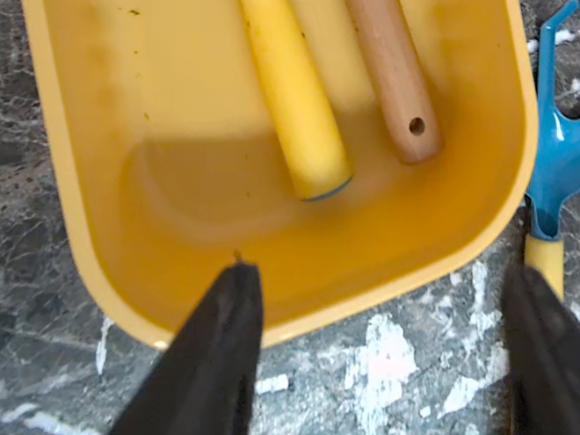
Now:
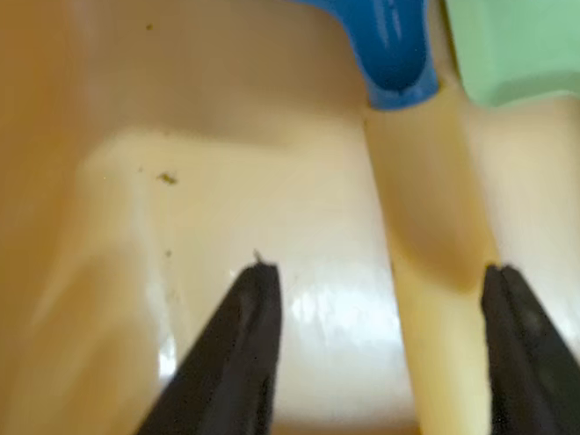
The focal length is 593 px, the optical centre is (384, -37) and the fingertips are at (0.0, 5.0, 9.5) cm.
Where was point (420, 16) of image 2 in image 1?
out of view
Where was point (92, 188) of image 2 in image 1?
[98, 12]
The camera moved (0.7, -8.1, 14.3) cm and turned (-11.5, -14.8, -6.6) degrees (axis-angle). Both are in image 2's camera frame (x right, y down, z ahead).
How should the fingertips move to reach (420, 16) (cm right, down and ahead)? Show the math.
In image 1: out of view, so can't triangulate
Depth ≈ 10.1 cm
Right of the camera = (x - centre x) * depth / focal length = (420 - 384) * 10.1 / 593 = 0.6 cm
Down from the camera = (y - centre y) * depth / focal length = (16 - (-37)) * 10.1 / 593 = 0.9 cm
From the fingertips = (right, down, depth) - fingertips = (0.6, 0.9, 10.1) - (0.0, 5.0, 9.5) = (0.6, -4.1, 0.6) cm
Between the fingers? no
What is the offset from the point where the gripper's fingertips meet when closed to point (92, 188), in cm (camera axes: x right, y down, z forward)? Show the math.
In image 1: (98, 12)
Lens distortion: small
Corrected for the turn = (98, 12) rotated by (11.5, 14.8, 6.6) degrees = (271, -129)
Shift in y = -129 - 188 = -317 px
Pixels from centre = -129 - (-37) = -92 px
Depth = (focal length * move down - pixels from centre * move ahead) / shift = (593 * (-8.1) - (-92) * 14.3) / (-317) = (-4803.3 - (-1315.6)) / (-317) = -3487.7 / (-317) = 11.0 cm
Right of the camera ≈ -5.4 cm
Down from the camera ≈ 3.9 cm
From the fingertips = (right, down, depth) - fingertips = (-5.4, 3.9, 11.0) - (0.0, 5.0, 9.5) = (-5.4, -1.1, 1.5) cm
Between the fingers? no
